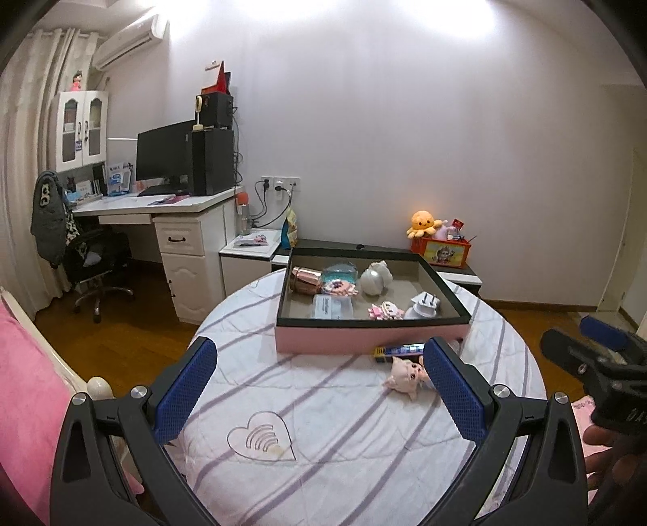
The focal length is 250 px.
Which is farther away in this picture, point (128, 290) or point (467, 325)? Point (128, 290).
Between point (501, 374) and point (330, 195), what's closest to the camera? Point (501, 374).
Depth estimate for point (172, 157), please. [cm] ~129 centimeters.
